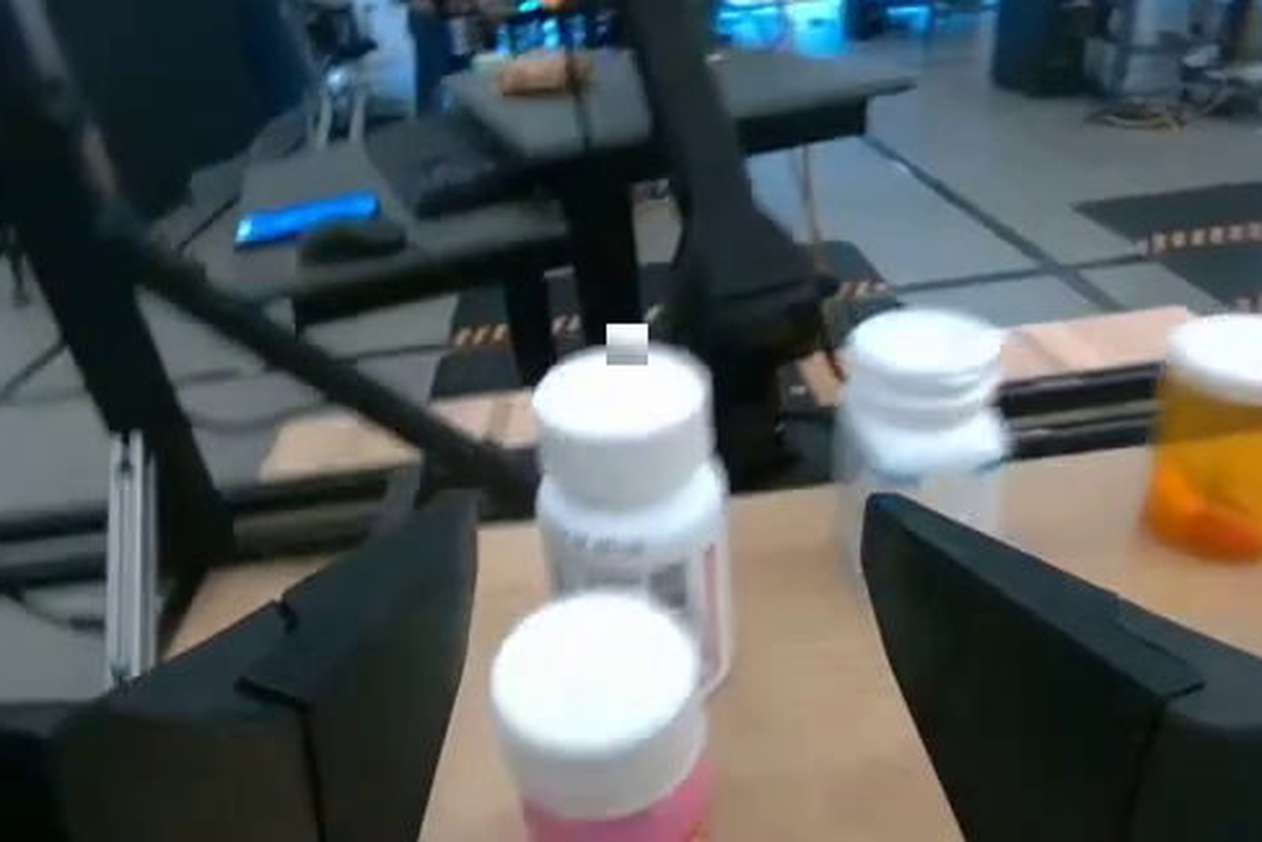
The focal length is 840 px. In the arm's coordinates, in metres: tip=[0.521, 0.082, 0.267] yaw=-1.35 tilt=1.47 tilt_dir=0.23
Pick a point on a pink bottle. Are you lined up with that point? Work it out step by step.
Pink bottle: pixel (605, 703)
Where the gripper would land, going straight down: below the picture
Error right in the picture: about -0.016 m
Error up in the picture: about 0.017 m
Picture right, in the arm's axes = (cos(yaw), sin(yaw)) = (cos(-1.35), sin(-1.35)) = (0.219, -0.976)
Picture up, in the arm's axes = (-sin(yaw), cos(yaw)) = (0.976, 0.219)
Move = error right * picture right + error up * picture up = -0.016 * (0.219, -0.976) + 0.017 * (0.976, 0.219) = (0.013, 0.019) m
New position = tip + move = (0.521, 0.082) + (0.013, 0.019) = (0.534, 0.101) m
Length of the move = sqrt(0.013^2 + 0.019^2) = 0.023 m
Lined up (within 0.02 m)? 0.023 >= 0.02, so no
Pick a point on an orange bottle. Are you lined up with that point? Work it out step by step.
Orange bottle: pixel (1242, 439)
Where the gripper would land, going straight down: below the picture
Error right in the picture: about 0.164 m
Error up in the picture: about 0.116 m
Picture right, in the arm's axes = (cos(yaw), sin(yaw)) = (cos(-1.35), sin(-1.35)) = (0.219, -0.976)
Picture up, in the arm's axes = (-sin(yaw), cos(yaw)) = (0.976, 0.219)
Move = error right * picture right + error up * picture up = 0.164 * (0.219, -0.976) + 0.116 * (0.976, 0.219) = (0.149, -0.135) m
New position = tip + move = (0.521, 0.082) + (0.149, -0.135) = (0.670, -0.053) m
Length of the move = sqrt(0.149^2 + (-0.135)^2) = 0.201 m
Lined up (within 0.02 m)? 0.201 >= 0.02, so no
